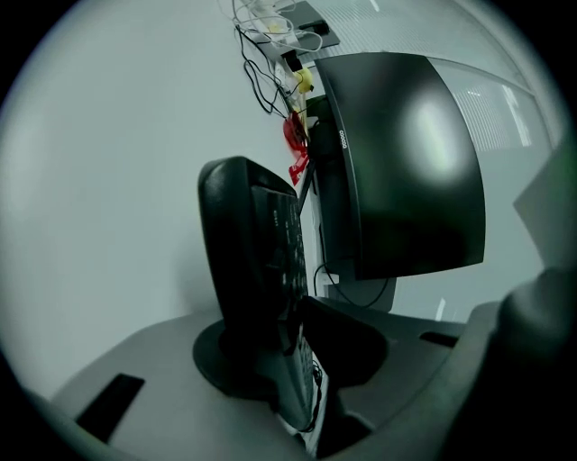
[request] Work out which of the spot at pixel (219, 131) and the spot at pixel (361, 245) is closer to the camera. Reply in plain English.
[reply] Of the spot at pixel (219, 131) and the spot at pixel (361, 245), the shallower in depth is the spot at pixel (219, 131).
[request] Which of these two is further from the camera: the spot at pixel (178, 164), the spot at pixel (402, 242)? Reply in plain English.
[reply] Given the spot at pixel (178, 164) and the spot at pixel (402, 242), the farther one from the lens is the spot at pixel (402, 242).
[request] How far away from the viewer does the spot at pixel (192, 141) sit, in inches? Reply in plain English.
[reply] The spot at pixel (192, 141) appears at a camera distance of 3.2 inches.
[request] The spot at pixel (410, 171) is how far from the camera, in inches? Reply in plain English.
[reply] In this image, the depth of the spot at pixel (410, 171) is roughly 8.3 inches.
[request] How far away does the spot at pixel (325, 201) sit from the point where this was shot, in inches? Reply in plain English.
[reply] From the lens, the spot at pixel (325, 201) is about 16.7 inches away.
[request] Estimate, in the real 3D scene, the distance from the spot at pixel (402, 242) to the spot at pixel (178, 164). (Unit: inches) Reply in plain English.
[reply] The spot at pixel (402, 242) and the spot at pixel (178, 164) sit about 14.0 inches from each other.
